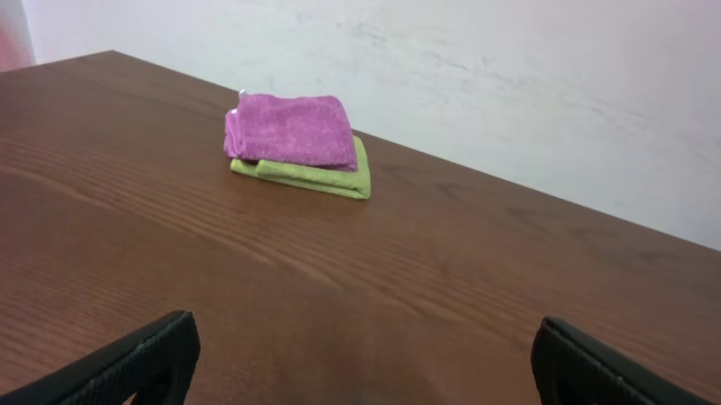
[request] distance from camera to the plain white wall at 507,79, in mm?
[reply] About 571 mm from the camera.
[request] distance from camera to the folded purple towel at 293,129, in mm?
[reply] About 445 mm from the camera.
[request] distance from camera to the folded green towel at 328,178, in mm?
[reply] About 436 mm from the camera.
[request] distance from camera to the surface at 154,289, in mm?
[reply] About 278 mm from the camera.
